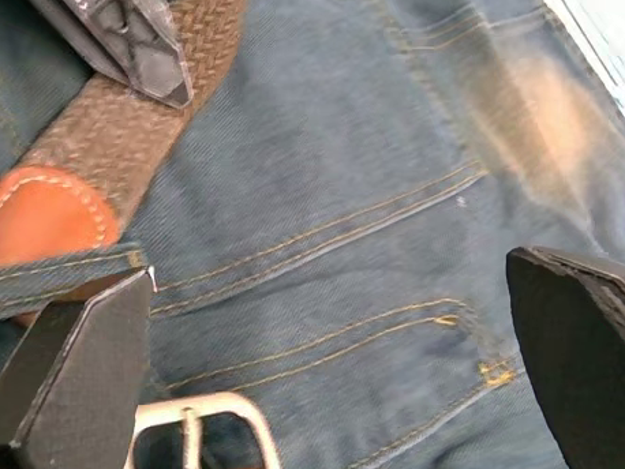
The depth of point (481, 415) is 19.4 cm.
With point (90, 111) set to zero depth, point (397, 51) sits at 11.7 cm.
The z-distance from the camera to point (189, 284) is 16.1 cm.
